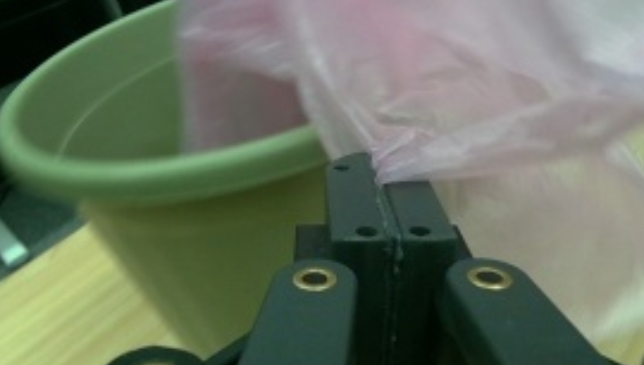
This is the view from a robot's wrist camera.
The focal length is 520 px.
Is it the case that the spot at (251, 211) lies farther from the camera than the spot at (122, 79)?

No

Find the distance between the spot at (392, 84) and the camera. [m]

~0.127 m

The spot at (72, 70) further away than the spot at (36, 270)?

No

Range to the spot at (106, 273)? [m]

~0.431 m

depth from camera for the spot at (525, 17)
[m]

~0.124 m

